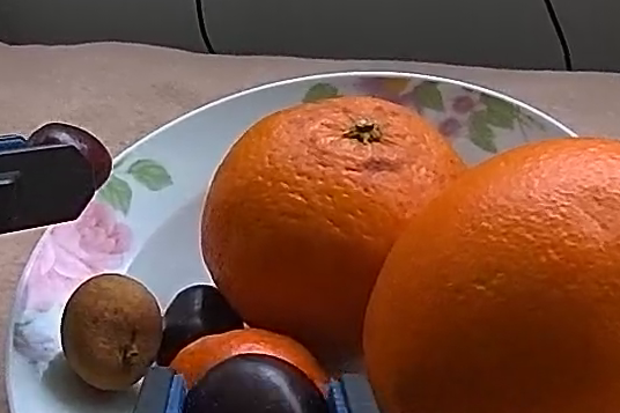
**Before I pick it up, is the brown kiwi-like fruit at (108,333) wider than 50 mm?**
Nope.

**I want the one farther from the camera, the floral white plate at (36,293) or the brown kiwi-like fruit at (108,333).**
The floral white plate.

